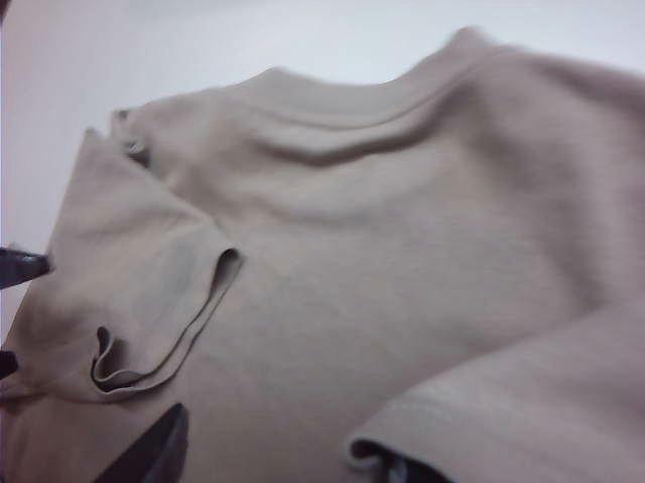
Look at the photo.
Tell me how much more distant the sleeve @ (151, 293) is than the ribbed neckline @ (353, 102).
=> About 1.8 inches.
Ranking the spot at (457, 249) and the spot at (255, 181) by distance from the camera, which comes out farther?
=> The spot at (255, 181).
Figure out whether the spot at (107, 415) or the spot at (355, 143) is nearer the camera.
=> The spot at (355, 143).
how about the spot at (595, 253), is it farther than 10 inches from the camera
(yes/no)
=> No.
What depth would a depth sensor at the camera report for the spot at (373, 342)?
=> About 8.4 inches.
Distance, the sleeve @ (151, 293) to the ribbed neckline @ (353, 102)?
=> About 6.9 inches.
